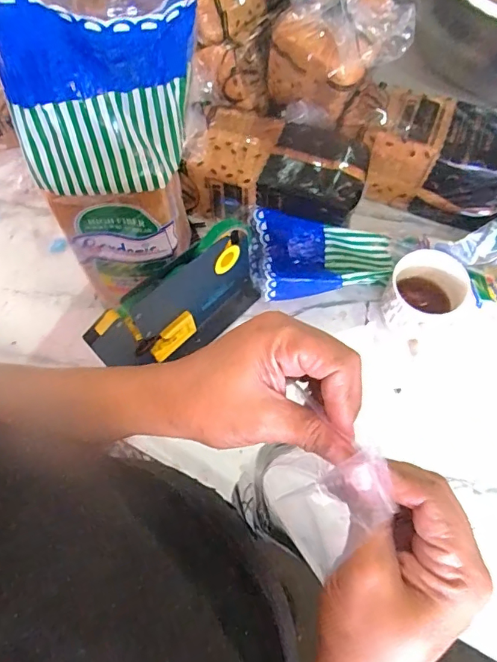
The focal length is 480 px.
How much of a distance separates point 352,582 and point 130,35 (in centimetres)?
33.9

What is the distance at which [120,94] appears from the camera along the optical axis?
14.59 inches

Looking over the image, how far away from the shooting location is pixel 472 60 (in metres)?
0.719

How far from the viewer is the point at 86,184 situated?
1.394 feet

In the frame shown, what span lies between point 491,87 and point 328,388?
0.723 metres

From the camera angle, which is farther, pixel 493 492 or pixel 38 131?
pixel 493 492

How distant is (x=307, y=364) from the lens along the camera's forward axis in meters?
0.236

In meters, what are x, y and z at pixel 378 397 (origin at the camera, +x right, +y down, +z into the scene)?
(0.160, 0.082, 0.596)

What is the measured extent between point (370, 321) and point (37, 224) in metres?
0.507

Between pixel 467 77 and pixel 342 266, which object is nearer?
pixel 342 266

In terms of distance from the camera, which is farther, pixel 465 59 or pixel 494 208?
pixel 465 59

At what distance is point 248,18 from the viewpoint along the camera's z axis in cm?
63.5

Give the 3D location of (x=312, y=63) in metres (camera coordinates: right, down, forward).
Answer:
(0.073, -0.309, 0.555)

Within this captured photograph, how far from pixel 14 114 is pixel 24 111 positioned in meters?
0.012

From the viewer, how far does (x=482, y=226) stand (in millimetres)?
629

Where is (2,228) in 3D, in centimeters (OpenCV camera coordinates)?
(-36.1, -15.0, 68.9)

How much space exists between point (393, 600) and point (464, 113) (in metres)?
0.610

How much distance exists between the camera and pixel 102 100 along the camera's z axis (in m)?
0.366

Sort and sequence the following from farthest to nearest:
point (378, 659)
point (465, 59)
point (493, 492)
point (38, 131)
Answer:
point (465, 59) → point (493, 492) → point (38, 131) → point (378, 659)

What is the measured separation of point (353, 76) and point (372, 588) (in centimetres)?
54.4

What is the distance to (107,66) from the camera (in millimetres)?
338

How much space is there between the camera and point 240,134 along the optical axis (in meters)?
0.617

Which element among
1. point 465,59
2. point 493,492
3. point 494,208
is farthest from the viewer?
point 465,59
